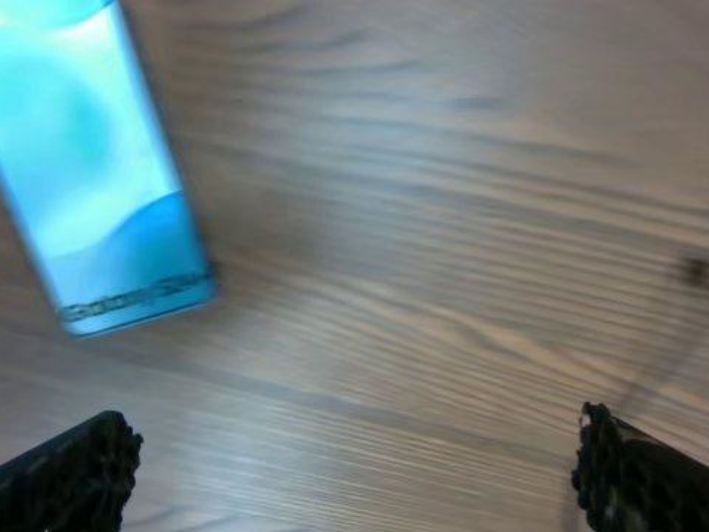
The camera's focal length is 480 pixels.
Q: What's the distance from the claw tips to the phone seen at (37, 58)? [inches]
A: 8.4
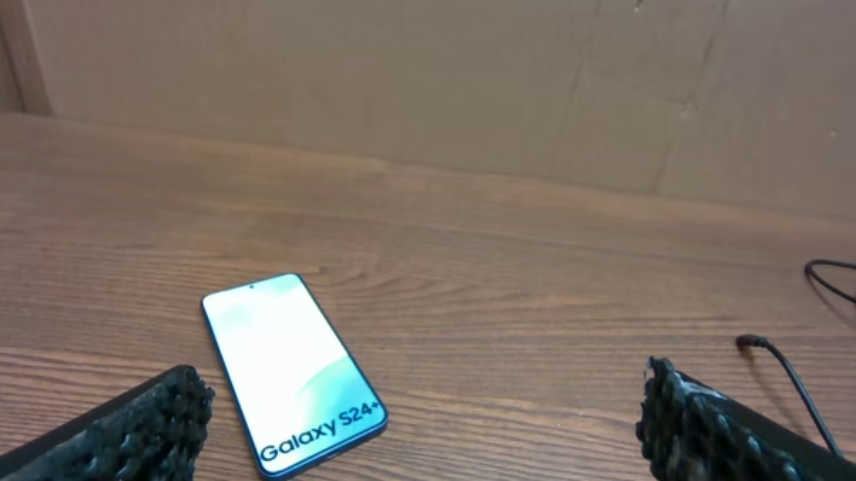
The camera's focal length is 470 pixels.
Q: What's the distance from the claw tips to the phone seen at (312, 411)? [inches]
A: 7.8
